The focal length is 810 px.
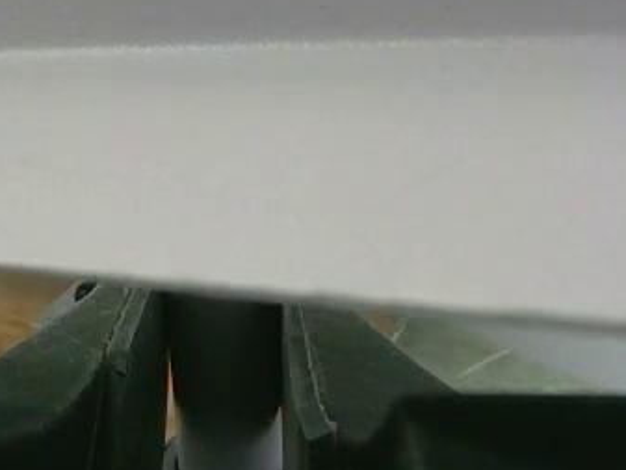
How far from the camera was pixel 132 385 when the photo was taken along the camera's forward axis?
79mm

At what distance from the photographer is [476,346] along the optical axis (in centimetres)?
73.1

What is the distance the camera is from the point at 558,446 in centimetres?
3.4

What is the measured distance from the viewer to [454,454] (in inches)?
1.31

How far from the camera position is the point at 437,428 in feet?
0.110

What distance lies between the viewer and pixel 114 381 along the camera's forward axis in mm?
83

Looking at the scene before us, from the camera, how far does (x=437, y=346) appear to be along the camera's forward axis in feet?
2.386
